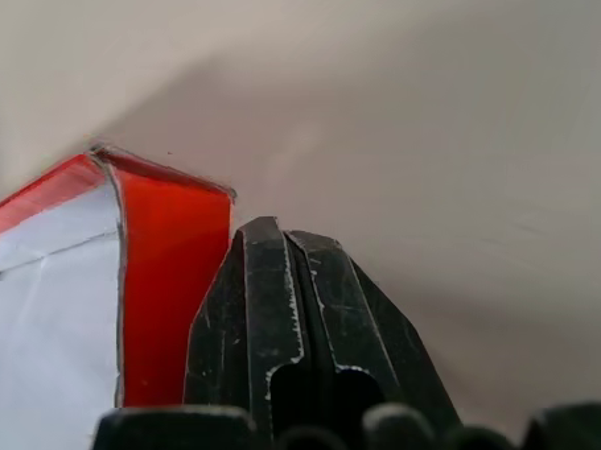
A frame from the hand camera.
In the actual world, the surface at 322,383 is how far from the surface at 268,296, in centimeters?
1.3 cm
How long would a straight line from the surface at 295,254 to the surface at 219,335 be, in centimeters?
2.0 cm
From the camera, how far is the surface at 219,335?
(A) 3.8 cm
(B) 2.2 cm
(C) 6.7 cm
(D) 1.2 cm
(C) 6.7 cm
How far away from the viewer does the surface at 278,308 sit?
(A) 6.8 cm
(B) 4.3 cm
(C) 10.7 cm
(A) 6.8 cm
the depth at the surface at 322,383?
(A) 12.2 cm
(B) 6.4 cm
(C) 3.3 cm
(B) 6.4 cm
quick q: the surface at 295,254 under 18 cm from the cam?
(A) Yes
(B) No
(A) Yes
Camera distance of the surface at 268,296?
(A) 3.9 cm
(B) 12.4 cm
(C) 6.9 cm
(C) 6.9 cm
